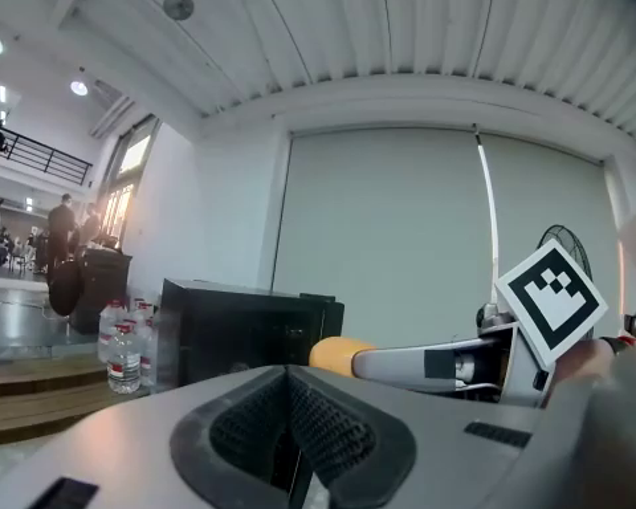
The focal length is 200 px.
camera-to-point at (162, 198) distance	7.0 ft
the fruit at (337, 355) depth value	0.6 ft
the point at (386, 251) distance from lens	5.4 ft
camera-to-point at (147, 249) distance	6.6 ft
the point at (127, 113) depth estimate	9.7 ft
